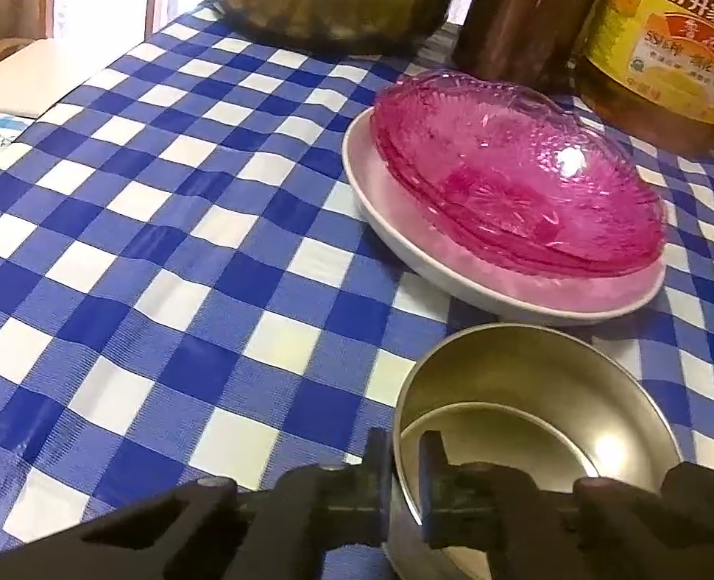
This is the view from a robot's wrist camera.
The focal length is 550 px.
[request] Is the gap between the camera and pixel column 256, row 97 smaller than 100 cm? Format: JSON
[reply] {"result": true}
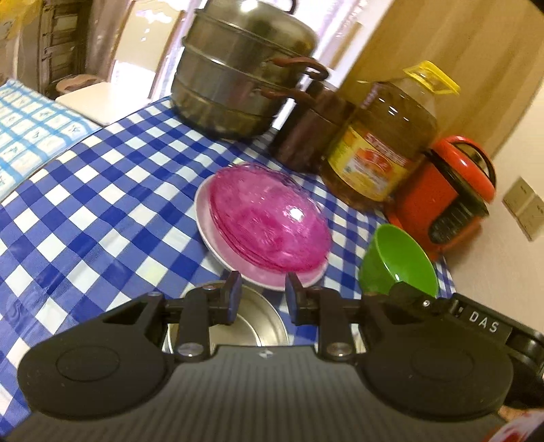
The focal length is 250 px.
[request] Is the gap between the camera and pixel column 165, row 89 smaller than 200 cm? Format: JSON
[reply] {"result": true}
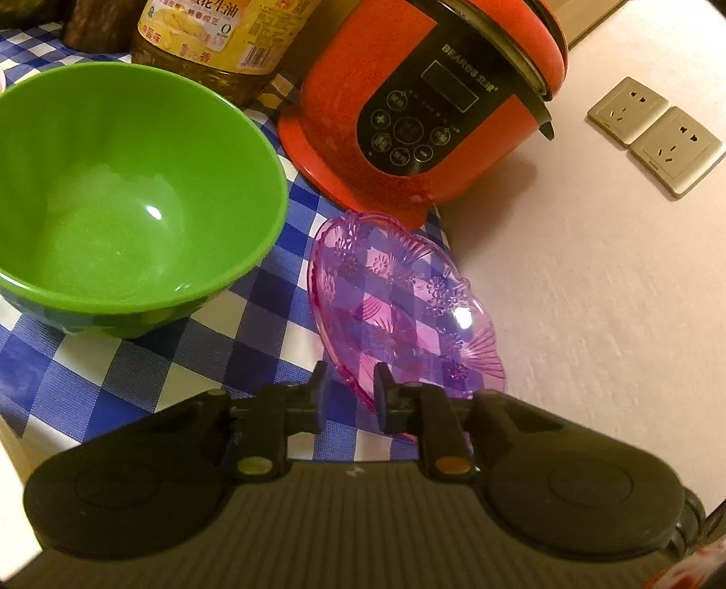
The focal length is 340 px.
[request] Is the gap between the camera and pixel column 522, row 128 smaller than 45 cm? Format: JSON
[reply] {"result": true}
